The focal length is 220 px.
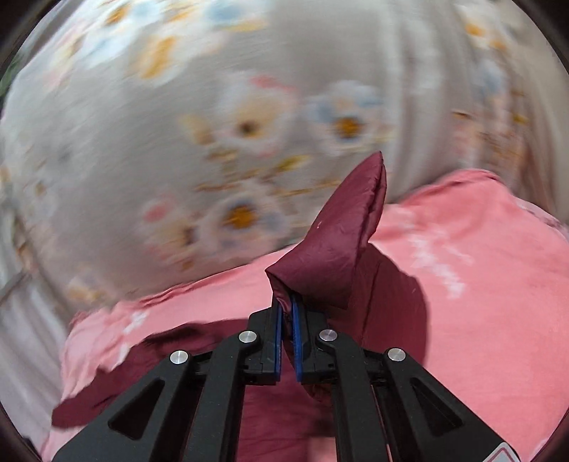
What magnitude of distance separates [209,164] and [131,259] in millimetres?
336

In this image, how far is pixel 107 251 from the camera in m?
0.455

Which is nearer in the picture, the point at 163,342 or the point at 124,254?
the point at 163,342

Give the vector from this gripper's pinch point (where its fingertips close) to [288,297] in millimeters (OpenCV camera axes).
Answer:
(0, -9, -28)

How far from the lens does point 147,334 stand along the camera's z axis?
48.6cm

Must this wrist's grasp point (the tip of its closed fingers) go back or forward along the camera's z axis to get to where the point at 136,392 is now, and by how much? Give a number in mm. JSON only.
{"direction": "back", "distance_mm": 85}

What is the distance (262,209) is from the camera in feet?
1.604

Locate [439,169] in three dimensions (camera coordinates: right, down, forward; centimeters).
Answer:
(38.2, -17.3, 43.2)

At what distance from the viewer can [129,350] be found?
42.3cm

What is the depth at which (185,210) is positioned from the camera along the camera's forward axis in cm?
42.9

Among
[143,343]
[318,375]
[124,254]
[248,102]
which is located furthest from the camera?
[124,254]

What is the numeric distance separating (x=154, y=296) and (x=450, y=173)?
904 mm

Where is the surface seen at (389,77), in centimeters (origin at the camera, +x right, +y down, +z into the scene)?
(21.9, -34.1, 33.3)

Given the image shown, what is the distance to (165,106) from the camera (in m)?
0.314

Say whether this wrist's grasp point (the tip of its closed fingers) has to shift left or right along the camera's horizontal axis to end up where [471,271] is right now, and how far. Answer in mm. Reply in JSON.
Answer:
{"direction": "right", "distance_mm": 324}

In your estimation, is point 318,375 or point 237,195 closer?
point 318,375

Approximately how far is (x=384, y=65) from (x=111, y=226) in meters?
0.718

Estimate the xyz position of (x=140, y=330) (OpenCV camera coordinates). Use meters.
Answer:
(-0.431, 0.271, 0.507)

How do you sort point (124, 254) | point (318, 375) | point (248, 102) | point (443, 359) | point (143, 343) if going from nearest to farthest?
point (318, 375) < point (443, 359) < point (248, 102) < point (143, 343) < point (124, 254)

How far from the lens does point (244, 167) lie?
42.4 cm

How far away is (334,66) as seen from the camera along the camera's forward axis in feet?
1.083

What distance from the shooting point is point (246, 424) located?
0.220 m

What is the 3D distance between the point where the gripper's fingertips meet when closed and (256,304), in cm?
33.8

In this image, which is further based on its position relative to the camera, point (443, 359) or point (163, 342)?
point (163, 342)

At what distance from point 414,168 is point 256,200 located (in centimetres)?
37.8

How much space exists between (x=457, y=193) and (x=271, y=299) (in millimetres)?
499

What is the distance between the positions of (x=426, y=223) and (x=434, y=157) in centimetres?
16.5
